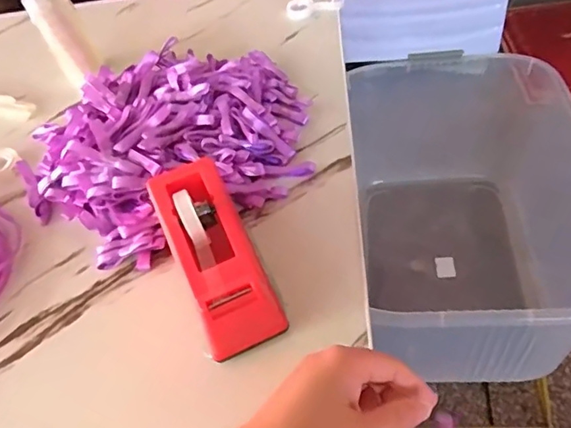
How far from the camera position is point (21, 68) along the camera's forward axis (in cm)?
83.3

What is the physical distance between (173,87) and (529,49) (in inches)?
63.47

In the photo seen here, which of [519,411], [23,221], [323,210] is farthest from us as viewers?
[519,411]

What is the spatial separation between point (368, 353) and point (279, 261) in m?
0.148

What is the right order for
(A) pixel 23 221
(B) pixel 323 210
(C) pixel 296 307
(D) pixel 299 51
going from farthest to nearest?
(D) pixel 299 51
(A) pixel 23 221
(B) pixel 323 210
(C) pixel 296 307

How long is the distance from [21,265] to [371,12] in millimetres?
1413

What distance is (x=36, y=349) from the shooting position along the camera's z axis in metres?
0.416

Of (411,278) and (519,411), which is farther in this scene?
(519,411)

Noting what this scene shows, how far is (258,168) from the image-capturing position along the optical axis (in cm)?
47.3

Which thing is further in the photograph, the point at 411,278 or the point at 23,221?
the point at 411,278

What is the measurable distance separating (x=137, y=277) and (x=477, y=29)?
1523 mm

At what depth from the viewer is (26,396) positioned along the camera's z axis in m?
0.392

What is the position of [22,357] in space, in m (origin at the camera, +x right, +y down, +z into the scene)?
(-0.210, 0.115, 0.413)

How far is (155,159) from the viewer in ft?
1.577

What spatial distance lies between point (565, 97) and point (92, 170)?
658 millimetres

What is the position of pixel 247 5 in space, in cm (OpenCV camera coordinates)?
(-5.4, -30.0, 72.3)

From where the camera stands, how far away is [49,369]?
1.324 ft

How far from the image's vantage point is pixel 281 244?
0.441 m

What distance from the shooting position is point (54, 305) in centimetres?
43.8

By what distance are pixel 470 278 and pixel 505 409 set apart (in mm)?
354

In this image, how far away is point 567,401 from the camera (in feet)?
3.255

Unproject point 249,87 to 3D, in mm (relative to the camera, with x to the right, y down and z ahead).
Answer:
(-39, -140, 553)

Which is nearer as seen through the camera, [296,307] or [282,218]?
[296,307]
